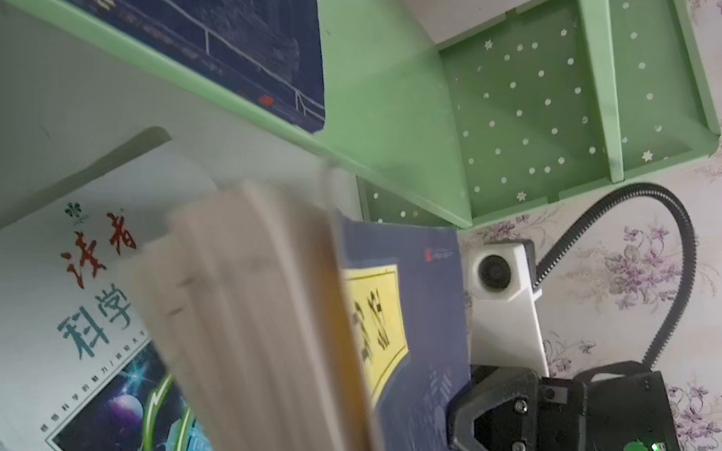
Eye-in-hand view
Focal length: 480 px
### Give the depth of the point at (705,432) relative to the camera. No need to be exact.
636 mm

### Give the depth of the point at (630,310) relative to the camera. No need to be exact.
668 mm

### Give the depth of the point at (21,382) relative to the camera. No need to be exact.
233 mm

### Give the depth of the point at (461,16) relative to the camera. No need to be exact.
731 mm

